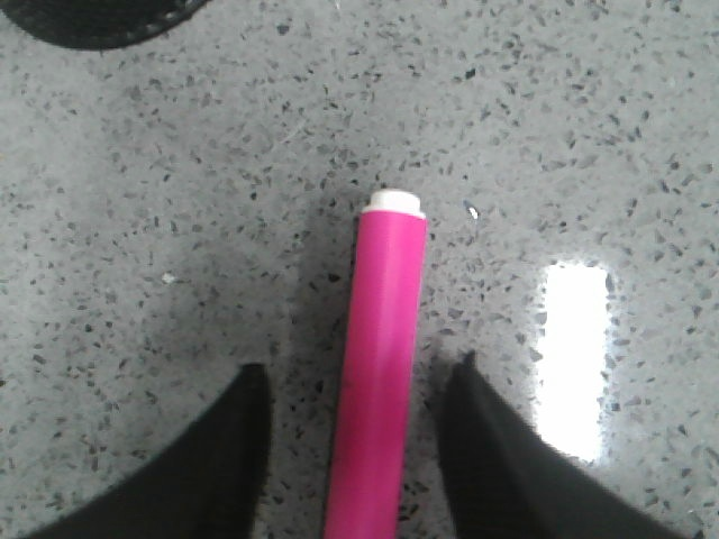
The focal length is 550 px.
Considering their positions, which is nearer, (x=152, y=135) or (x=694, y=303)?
(x=694, y=303)

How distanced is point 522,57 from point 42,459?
15.7cm

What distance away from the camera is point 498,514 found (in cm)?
7.8

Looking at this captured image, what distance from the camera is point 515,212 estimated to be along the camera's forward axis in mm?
134

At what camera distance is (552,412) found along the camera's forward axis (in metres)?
0.127

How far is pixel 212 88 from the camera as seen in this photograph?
149 millimetres

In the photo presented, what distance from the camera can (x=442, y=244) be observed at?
0.136 meters

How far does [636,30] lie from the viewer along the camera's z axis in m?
0.136

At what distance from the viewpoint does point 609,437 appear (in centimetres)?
12.5

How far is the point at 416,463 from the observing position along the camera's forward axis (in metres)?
0.129

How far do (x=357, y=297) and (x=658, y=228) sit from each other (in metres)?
0.072

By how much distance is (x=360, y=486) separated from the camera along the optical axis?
0.115 m

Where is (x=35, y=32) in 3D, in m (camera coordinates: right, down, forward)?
(-0.089, -0.059, 0.154)

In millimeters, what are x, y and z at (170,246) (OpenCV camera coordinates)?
(-49, 0, 144)

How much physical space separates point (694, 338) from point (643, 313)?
12mm

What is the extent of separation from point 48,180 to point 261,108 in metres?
0.061

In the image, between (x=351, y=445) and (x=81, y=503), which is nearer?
(x=351, y=445)

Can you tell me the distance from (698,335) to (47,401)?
0.516ft

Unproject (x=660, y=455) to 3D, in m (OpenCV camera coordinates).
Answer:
(0.066, 0.046, 0.123)

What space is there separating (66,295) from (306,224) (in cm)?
6.6
